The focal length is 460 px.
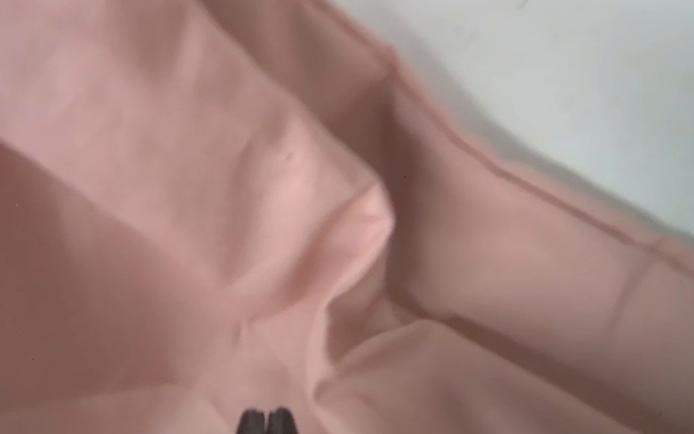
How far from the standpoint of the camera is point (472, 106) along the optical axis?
217 millimetres

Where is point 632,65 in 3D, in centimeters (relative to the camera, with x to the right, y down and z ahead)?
(11.7, -6.1, 21.3)

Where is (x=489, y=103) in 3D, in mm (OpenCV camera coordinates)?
(62, -49, 217)

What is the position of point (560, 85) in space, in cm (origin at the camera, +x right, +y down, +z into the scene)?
(9.0, -5.5, 21.5)

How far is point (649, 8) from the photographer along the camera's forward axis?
22.5 centimetres

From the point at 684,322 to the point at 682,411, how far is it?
0.080 feet

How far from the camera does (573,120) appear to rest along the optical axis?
0.675 feet

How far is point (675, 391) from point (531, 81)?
12.1 centimetres

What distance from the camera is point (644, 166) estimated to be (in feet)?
0.629

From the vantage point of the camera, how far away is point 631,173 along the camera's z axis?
7.53 inches

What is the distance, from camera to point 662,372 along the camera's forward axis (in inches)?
6.25

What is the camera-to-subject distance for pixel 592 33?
0.225m

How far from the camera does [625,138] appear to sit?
0.651 ft

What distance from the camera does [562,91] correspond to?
8.39 inches
